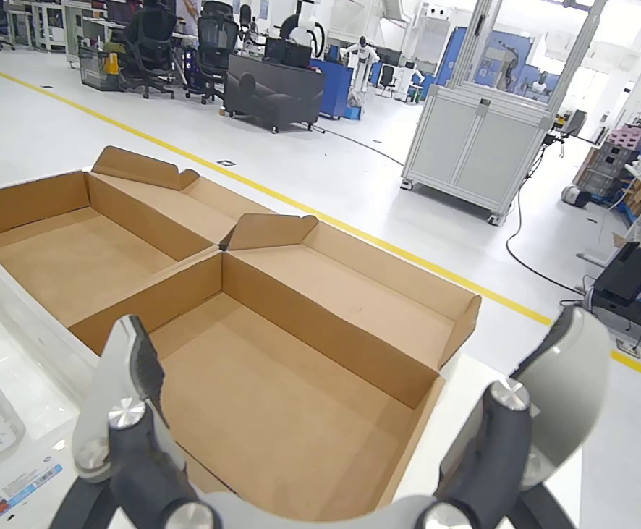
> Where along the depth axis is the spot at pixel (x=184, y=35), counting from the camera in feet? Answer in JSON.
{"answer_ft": 13.5}
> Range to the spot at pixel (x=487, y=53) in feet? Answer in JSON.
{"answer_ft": 8.1}
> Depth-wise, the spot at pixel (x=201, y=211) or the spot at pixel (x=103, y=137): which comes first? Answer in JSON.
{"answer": "spot at pixel (x=201, y=211)"}
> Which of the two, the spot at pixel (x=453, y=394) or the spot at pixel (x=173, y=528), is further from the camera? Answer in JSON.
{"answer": "spot at pixel (x=453, y=394)"}
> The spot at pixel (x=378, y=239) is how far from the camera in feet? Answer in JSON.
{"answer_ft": 7.1}
